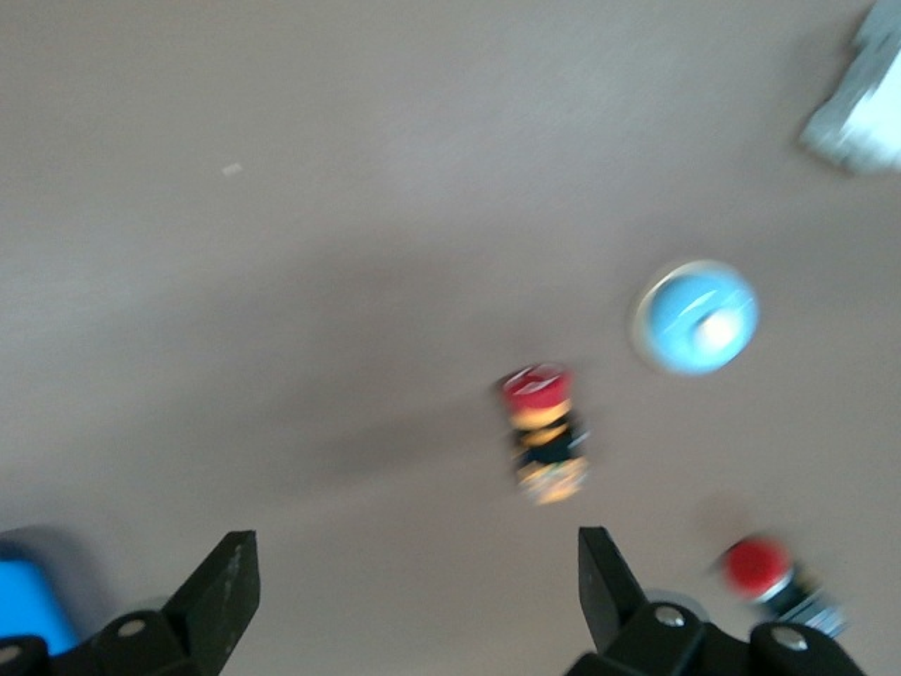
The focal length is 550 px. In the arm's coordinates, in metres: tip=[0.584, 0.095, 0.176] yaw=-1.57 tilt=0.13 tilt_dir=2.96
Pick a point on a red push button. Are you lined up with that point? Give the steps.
Red push button: at (767, 571)
Going straight down, the gripper lands at: (440, 366)
Offset right in the image ≈ 0.207 m
Offset up in the image ≈ -0.131 m
Image right, in the arm's axes = (cos(yaw), sin(yaw)) = (cos(-1.57), sin(-1.57)) = (0.001, -1.000)
Image up, in the arm's axes = (-sin(yaw), cos(yaw)) = (1.000, 0.001)
Move = offset right * image right + offset up * image up = 0.207 * (0.001, -1.000) + (-0.131) * (1.000, 0.001) = (-0.131, -0.207) m
Goal = tip + move = (0.584, 0.095) + (-0.131, -0.207) = (0.453, -0.112) m
Distance to move = sqrt((-0.131)^2 + (-0.207)^2) = 0.245 m
Lined up (within 0.02 m)? 0.245 >= 0.02, so no
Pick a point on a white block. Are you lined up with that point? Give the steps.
White block: at (855, 119)
Going straight down, the gripper lands at: (440, 366)
Offset right in the image ≈ 0.212 m
Offset up in the image ≈ 0.137 m
Image right, in the arm's axes = (cos(yaw), sin(yaw)) = (cos(-1.57), sin(-1.57)) = (0.001, -1.000)
Image up, in the arm's axes = (-sin(yaw), cos(yaw)) = (1.000, 0.001)
Move = offset right * image right + offset up * image up = 0.212 * (0.001, -1.000) + 0.137 * (1.000, 0.001) = (0.137, -0.212) m
Goal = tip + move = (0.584, 0.095) + (0.137, -0.212) = (0.721, -0.117) m
Distance to move = sqrt(0.137^2 + (-0.212)^2) = 0.252 m
Lined up (within 0.02 m)? 0.252 >= 0.02, so no
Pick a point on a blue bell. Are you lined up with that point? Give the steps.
Blue bell: at (694, 318)
Going straight down, the gripper lands at: (440, 366)
Offset right in the image ≈ 0.141 m
Offset up in the image ≈ 0.036 m
Image right, in the arm's axes = (cos(yaw), sin(yaw)) = (cos(-1.57), sin(-1.57)) = (0.001, -1.000)
Image up, in the arm's axes = (-sin(yaw), cos(yaw)) = (1.000, 0.001)
Move = offset right * image right + offset up * image up = 0.141 * (0.001, -1.000) + 0.036 * (1.000, 0.001) = (0.036, -0.141) m
Goal = tip + move = (0.584, 0.095) + (0.036, -0.141) = (0.620, -0.046) m
Distance to move = sqrt(0.036^2 + (-0.141)^2) = 0.146 m
Lined up (within 0.02 m)? 0.146 >= 0.02, so no
